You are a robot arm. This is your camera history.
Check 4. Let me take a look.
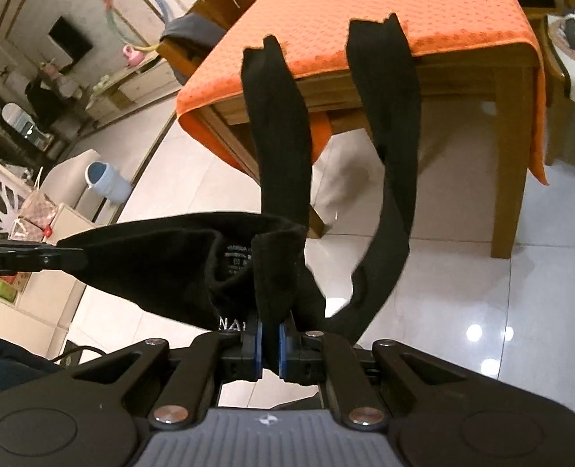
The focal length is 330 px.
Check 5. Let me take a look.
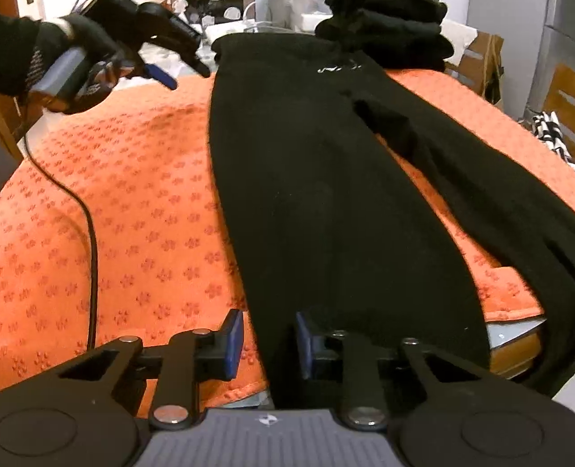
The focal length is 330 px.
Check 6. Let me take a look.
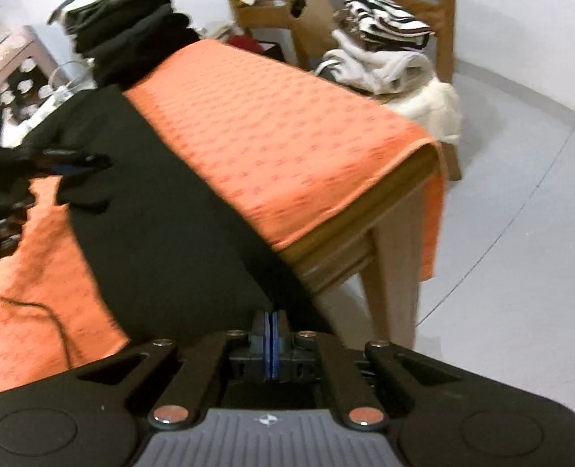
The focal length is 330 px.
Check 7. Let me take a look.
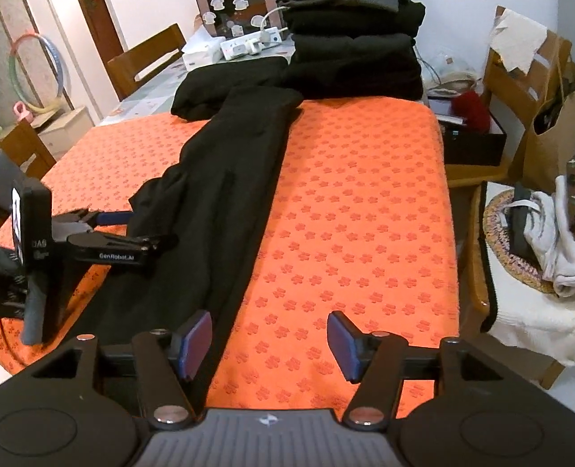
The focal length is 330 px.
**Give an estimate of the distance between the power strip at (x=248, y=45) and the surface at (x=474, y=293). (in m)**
The distance is about 0.88 metres.

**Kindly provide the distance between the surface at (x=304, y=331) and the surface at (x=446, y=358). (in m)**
Roughly 0.21 metres in a straight line.

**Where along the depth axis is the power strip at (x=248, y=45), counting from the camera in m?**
Its depth is about 0.85 metres.

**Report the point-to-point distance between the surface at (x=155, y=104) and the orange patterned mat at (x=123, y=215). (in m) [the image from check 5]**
It's about 0.27 metres.

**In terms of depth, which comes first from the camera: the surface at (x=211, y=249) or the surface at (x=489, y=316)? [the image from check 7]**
The surface at (x=211, y=249), it seems.

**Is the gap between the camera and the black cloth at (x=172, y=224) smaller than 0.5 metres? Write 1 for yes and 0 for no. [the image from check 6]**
1

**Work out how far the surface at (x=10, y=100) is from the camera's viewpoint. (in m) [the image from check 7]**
The camera is 2.57 metres from the surface at (x=10, y=100).

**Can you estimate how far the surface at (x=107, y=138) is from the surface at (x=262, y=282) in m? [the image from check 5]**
Around 0.30 metres, point to point.

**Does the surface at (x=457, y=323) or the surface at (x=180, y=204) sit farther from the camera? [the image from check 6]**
The surface at (x=457, y=323) is deeper.

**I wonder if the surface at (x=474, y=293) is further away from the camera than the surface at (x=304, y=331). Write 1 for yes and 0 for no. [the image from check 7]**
1

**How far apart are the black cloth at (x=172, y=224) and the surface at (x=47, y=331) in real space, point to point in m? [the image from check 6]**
approx 0.18 metres

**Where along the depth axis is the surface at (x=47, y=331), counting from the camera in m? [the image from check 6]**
Its depth is about 0.25 metres.

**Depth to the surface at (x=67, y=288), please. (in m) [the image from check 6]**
Somewhere near 0.27 metres.

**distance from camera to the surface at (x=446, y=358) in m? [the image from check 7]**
Approximately 0.08 metres.

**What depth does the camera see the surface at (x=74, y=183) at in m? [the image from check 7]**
The depth is 0.55 metres.

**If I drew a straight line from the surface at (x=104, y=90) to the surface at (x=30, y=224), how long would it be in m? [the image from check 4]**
It comes to 2.61 metres.

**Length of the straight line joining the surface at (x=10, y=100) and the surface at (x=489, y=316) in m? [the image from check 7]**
Straight line: 4.43 metres.

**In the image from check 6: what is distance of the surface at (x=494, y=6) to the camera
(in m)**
Roughly 1.00 metres.

